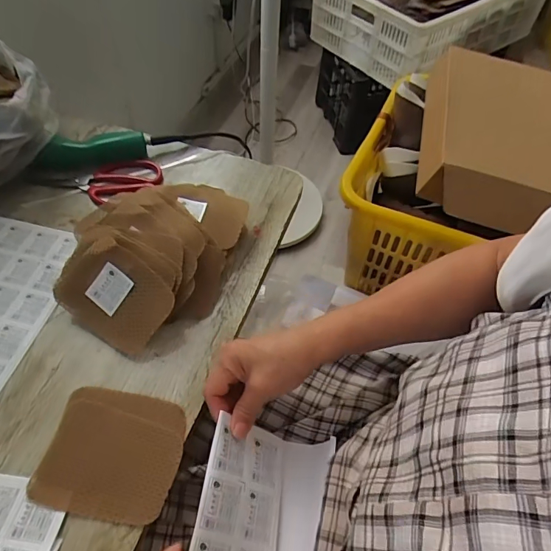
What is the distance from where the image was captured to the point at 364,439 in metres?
0.38

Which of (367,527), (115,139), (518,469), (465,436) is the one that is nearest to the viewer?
(518,469)

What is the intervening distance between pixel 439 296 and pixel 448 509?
23.2 cm

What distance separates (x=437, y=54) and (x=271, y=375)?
1.23 metres

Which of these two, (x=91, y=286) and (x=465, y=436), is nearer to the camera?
(x=465, y=436)

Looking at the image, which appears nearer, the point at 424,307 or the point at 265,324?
the point at 424,307

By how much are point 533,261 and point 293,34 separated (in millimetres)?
2026

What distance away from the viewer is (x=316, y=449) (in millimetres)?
427

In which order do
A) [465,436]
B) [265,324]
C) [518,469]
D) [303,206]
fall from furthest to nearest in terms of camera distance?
[303,206] → [265,324] → [465,436] → [518,469]

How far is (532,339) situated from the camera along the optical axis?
0.777 feet

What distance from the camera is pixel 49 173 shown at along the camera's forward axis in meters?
0.63

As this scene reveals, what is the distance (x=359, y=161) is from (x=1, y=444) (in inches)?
30.20

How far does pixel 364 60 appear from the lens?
4.330 feet

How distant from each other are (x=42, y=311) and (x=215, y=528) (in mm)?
314

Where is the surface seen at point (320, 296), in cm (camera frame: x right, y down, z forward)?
(11.7, 5.5, 114.5)

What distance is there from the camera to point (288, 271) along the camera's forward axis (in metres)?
1.18

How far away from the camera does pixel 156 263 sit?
0.47 m

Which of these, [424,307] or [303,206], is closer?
[424,307]

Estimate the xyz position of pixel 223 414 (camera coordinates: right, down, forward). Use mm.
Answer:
(-48, 127, 389)

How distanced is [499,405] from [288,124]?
1547mm

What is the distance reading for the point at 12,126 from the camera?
1.789 ft

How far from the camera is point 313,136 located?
1613 mm

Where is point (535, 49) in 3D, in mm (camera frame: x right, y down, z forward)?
(1111, -970, 1926)
